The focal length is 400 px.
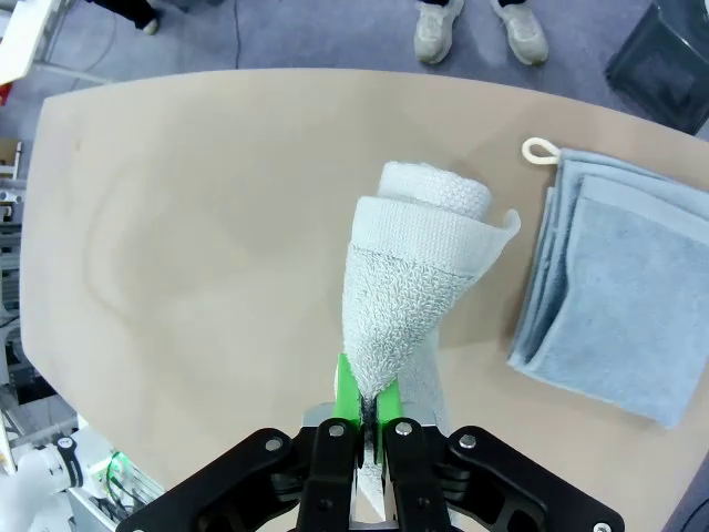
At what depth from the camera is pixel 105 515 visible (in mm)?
799

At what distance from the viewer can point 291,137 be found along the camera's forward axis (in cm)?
38.7

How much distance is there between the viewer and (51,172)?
60.5 centimetres

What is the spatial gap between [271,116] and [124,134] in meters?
0.274

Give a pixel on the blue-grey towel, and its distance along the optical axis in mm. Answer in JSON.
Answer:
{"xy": [615, 283], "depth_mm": 261}

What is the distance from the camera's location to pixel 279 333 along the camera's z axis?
406 mm

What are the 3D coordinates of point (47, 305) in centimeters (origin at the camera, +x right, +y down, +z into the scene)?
(-61.5, 6.3, 63.3)

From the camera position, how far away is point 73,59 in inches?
83.71

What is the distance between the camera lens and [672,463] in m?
0.256

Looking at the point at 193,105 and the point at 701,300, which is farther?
the point at 193,105

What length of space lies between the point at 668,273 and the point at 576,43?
1.138m

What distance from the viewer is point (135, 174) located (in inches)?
19.22

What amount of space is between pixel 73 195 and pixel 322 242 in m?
0.503

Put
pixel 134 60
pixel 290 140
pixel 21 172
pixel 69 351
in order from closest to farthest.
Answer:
pixel 290 140
pixel 69 351
pixel 134 60
pixel 21 172

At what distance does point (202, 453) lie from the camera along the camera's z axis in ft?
1.545

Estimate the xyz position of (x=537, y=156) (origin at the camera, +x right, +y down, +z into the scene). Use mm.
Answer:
(149, -96, 297)

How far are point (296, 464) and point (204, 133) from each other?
0.432 m

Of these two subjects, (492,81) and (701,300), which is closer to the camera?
(701,300)
